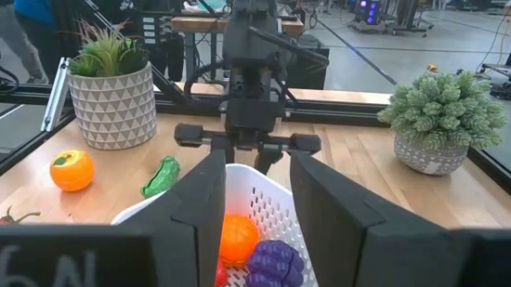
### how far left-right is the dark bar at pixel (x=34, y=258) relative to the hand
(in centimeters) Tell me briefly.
For the dark bar at pixel (x=34, y=258): 3.2 cm left.

